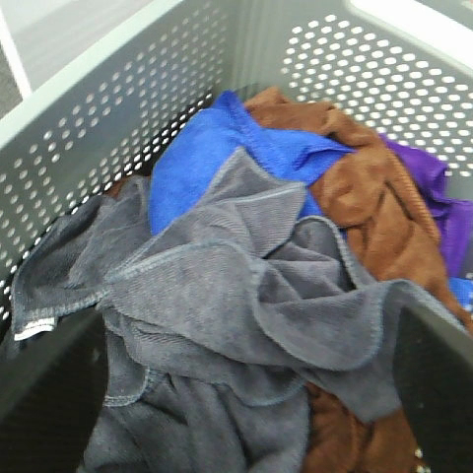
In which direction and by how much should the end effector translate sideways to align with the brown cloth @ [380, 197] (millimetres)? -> 97 right
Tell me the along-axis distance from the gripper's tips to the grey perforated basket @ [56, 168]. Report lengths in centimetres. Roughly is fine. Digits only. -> 16
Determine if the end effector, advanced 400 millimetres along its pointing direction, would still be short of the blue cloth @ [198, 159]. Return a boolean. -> False
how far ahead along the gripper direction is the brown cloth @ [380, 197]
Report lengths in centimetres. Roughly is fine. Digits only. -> 23
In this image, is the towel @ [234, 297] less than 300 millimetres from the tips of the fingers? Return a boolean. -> True
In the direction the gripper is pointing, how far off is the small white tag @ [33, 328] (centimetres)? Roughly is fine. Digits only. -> 13
